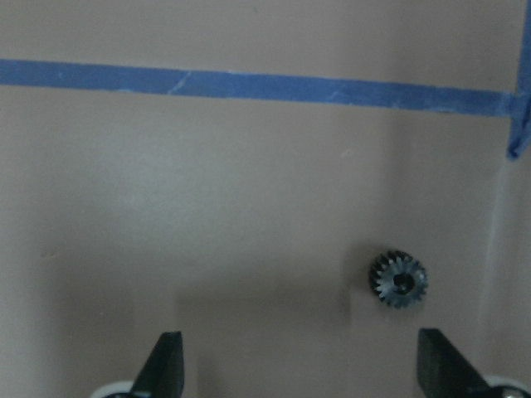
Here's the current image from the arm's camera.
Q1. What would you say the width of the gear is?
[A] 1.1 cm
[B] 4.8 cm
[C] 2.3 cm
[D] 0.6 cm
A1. C

